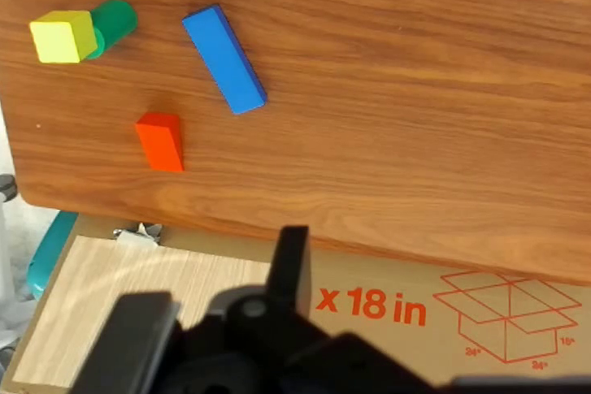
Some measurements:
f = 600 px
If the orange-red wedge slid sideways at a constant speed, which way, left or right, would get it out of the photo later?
right
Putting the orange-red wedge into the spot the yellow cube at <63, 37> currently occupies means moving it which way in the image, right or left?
left
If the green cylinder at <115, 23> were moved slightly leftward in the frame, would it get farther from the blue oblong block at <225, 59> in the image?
yes
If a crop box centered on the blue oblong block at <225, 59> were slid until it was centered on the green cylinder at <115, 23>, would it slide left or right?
left
